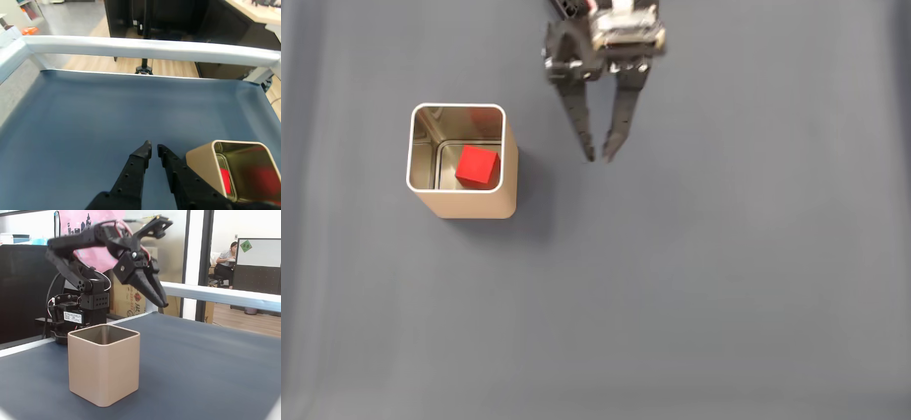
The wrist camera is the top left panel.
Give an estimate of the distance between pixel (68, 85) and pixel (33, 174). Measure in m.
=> 0.177 m.
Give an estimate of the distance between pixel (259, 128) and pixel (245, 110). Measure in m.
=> 0.041 m.
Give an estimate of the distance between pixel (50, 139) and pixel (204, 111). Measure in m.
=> 0.304 m.
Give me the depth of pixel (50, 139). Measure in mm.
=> 197 mm.
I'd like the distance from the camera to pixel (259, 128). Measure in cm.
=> 21.1 cm.
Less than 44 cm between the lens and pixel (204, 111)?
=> Yes.
